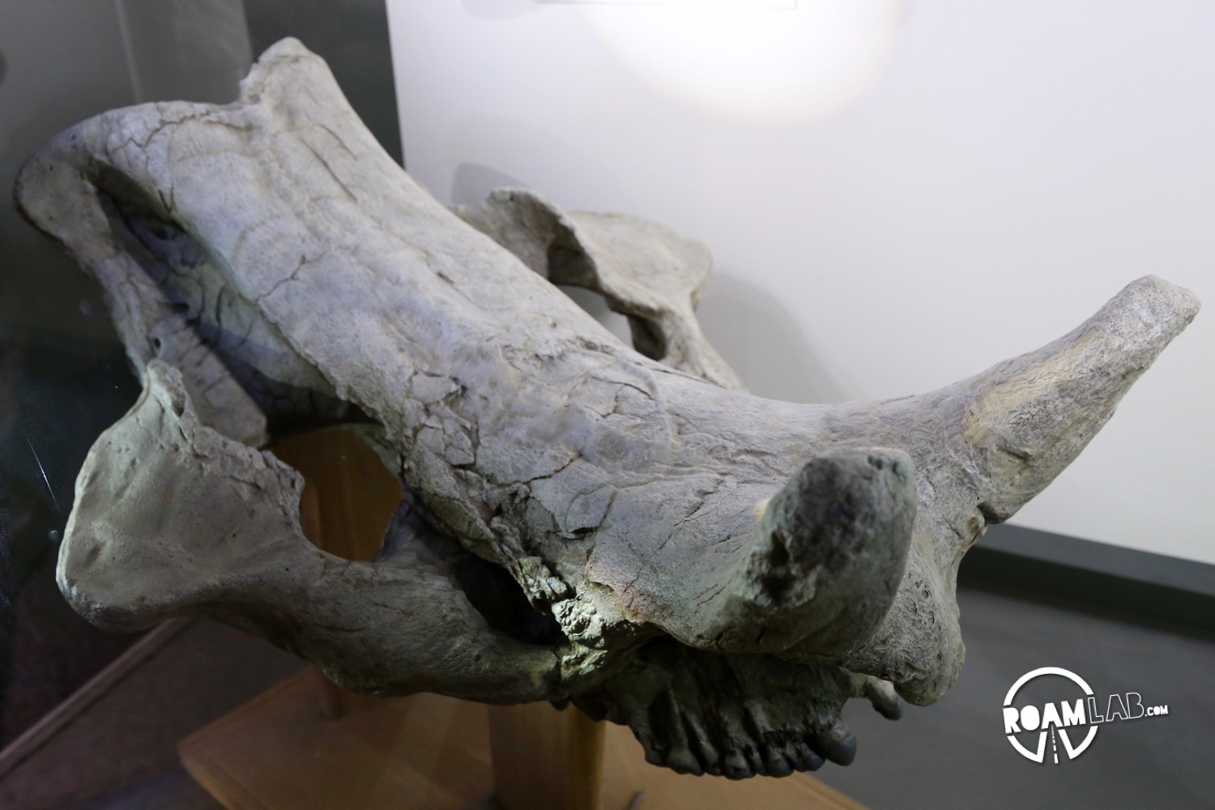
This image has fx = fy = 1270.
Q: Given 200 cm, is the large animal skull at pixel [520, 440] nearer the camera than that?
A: Yep
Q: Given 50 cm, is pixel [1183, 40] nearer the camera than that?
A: Nope
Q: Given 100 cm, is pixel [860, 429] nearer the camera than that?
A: Yep
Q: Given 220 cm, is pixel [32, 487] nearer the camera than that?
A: Yep
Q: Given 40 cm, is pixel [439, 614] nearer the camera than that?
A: Nope
